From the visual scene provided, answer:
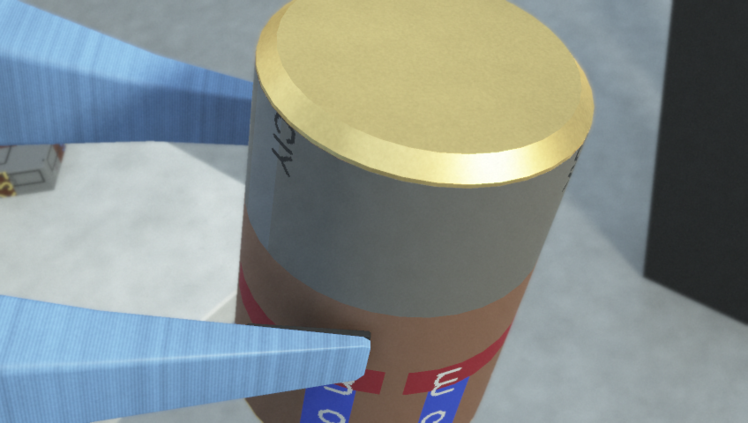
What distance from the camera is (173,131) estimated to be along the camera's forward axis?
25.9 cm

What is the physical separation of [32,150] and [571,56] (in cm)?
73.1

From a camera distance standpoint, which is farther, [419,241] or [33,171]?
[33,171]

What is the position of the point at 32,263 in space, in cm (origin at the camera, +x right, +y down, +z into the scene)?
(-28.7, 4.3, 77.6)

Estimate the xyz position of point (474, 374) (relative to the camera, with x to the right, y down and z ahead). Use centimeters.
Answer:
(2.5, 4.0, 22.9)

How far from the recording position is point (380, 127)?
0.177 meters

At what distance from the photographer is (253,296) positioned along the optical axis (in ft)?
0.735

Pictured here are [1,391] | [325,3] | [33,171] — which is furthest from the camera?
[33,171]

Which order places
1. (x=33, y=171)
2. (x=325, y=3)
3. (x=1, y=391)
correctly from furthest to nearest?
(x=33, y=171) > (x=325, y=3) > (x=1, y=391)

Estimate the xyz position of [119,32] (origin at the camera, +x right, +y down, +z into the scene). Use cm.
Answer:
(-74.4, -52.5, 270.6)

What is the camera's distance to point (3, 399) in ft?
0.592

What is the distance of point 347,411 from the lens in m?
0.226

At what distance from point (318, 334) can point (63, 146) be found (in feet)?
2.449

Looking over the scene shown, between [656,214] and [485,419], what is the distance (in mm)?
473

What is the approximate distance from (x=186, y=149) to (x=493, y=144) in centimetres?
213.3

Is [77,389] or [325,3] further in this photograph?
[325,3]

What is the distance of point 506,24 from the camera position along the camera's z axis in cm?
21.1

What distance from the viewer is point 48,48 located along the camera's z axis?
244mm

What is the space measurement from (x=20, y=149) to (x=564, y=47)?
737 mm

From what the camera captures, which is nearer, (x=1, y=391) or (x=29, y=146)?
(x=1, y=391)

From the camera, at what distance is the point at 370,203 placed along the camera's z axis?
0.180 meters

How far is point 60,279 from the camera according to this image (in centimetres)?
75.7
